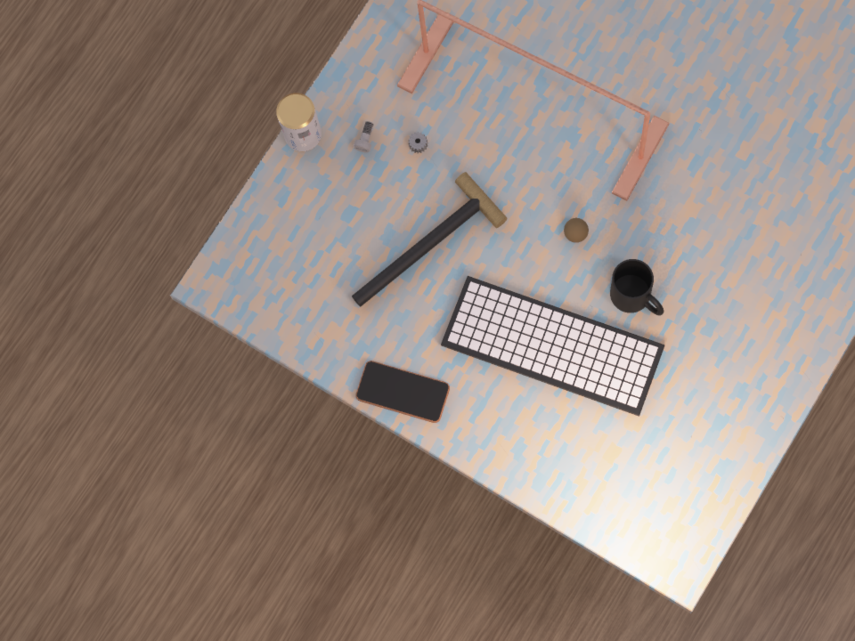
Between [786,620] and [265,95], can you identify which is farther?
[265,95]

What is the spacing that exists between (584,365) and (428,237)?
1.146 ft

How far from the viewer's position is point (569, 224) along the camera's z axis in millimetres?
3411

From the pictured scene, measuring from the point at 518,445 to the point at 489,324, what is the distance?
0.702ft

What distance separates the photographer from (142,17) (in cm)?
447.5

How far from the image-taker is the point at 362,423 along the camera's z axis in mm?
4210

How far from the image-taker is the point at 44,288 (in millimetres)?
4323

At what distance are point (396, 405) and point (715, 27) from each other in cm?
88.5

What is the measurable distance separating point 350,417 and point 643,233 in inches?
39.63

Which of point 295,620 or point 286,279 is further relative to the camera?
point 295,620

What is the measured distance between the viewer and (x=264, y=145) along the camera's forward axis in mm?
4382

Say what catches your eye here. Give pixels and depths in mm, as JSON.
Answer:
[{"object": "hammer", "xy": [435, 237], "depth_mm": 3432}, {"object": "gear", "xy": [419, 145], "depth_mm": 3483}]

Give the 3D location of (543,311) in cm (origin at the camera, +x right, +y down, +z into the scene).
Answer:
(19.8, -1.6, 339.7)

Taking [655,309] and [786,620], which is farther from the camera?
[786,620]

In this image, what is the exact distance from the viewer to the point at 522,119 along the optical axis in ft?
11.50

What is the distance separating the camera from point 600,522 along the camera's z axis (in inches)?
130.57

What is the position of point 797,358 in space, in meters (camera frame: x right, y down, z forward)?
(0.627, 0.064, 3.371)

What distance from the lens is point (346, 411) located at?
4.22 meters
